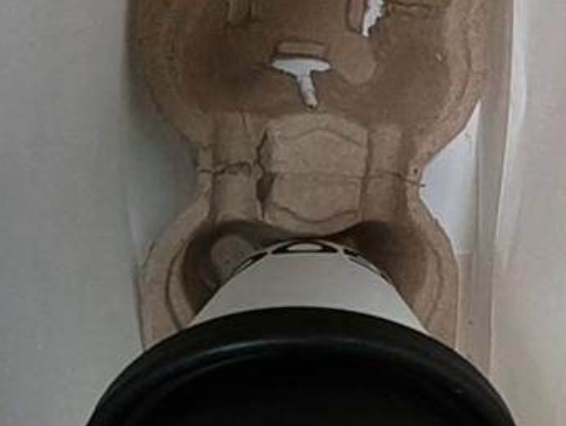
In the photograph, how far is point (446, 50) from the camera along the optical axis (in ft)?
0.60

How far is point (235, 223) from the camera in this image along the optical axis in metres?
0.20

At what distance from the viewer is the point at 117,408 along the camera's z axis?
0.295 feet

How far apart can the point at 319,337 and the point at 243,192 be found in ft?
0.37

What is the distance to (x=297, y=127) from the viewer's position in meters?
0.19

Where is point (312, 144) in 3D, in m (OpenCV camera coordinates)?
(0.010, -0.023, 0.192)

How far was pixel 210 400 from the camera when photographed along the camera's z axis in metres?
0.09

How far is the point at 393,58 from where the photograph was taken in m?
0.19

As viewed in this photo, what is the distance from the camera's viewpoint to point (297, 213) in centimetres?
19.5

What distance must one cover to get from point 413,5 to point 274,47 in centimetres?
5.0

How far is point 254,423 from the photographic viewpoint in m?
0.08

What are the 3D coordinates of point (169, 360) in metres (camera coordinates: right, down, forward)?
(-0.019, 0.024, 0.090)

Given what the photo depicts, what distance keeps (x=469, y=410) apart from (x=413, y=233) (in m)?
0.11

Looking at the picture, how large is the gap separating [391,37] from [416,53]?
10 millimetres

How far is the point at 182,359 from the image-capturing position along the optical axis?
8.9 centimetres

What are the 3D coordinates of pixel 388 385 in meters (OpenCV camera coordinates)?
(0.017, 0.028, 0.087)
